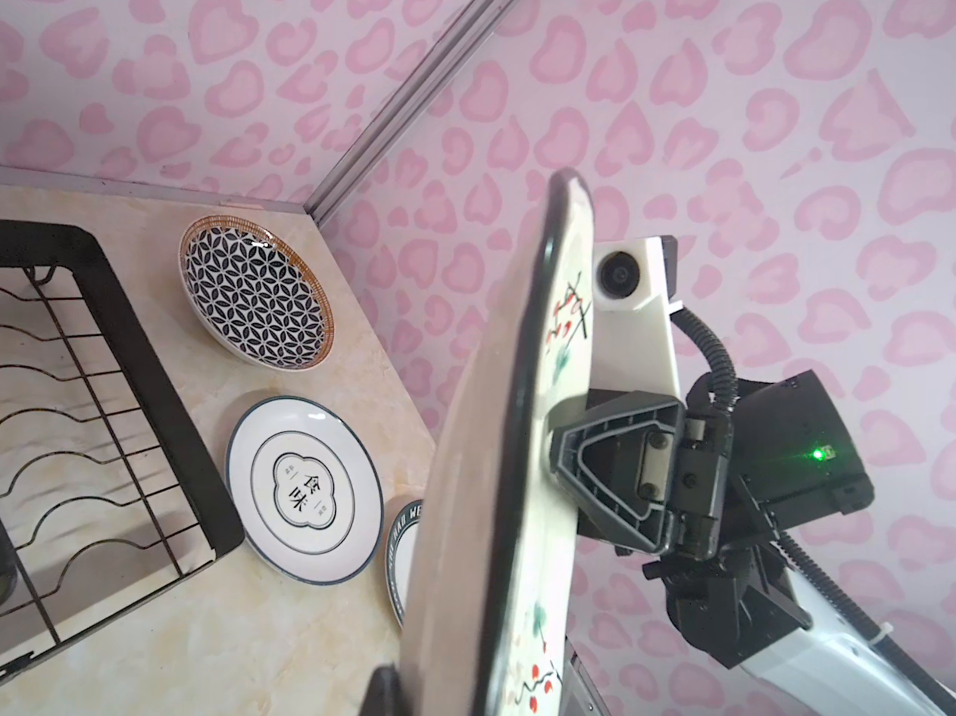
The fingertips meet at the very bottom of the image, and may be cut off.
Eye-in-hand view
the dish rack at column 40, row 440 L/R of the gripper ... left
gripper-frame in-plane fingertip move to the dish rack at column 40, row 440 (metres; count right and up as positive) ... -0.292, -0.109
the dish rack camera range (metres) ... 0.388
